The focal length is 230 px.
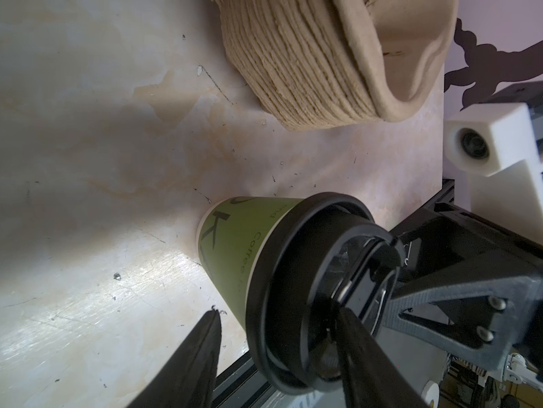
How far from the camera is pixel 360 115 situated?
0.114 meters

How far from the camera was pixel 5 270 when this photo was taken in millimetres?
121

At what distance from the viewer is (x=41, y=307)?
0.433 ft

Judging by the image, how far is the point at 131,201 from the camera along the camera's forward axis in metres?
0.150

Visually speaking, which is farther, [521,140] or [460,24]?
[460,24]

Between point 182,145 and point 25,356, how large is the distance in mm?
142

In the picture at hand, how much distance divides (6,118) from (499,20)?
71.9 centimetres

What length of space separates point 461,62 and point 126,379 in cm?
73.6

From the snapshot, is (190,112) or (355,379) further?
(190,112)

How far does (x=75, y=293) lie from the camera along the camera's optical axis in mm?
140

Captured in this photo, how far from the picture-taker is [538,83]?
0.112m

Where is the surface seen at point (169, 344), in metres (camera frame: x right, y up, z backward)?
(-0.077, -0.100, -0.179)

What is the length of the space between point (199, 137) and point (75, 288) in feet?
0.384

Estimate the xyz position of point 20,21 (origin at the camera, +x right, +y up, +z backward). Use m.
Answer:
(-0.124, 0.084, -0.111)

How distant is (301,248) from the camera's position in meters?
0.095

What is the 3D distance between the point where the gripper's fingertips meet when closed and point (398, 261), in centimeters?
6.9

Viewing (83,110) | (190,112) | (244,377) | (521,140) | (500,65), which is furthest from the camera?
(500,65)

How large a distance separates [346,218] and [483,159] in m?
0.094

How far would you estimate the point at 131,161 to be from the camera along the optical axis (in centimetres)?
14.7

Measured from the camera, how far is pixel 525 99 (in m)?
0.107

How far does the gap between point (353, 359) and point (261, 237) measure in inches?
2.17

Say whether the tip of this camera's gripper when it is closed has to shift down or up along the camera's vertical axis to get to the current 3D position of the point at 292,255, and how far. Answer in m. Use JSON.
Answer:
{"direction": "up", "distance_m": 0.027}

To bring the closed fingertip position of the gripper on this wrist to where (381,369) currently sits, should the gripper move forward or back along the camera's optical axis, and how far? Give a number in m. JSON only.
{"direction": "back", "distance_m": 0.031}

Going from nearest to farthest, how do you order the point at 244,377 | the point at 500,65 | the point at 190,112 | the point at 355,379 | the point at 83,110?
1. the point at 355,379
2. the point at 83,110
3. the point at 190,112
4. the point at 244,377
5. the point at 500,65

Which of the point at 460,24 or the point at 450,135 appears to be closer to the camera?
the point at 450,135

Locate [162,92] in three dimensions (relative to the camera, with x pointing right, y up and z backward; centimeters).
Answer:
(-7.3, 7.1, -15.3)

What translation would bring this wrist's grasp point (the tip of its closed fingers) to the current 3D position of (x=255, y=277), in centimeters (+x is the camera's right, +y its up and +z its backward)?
(-0.8, 1.9, 0.0)
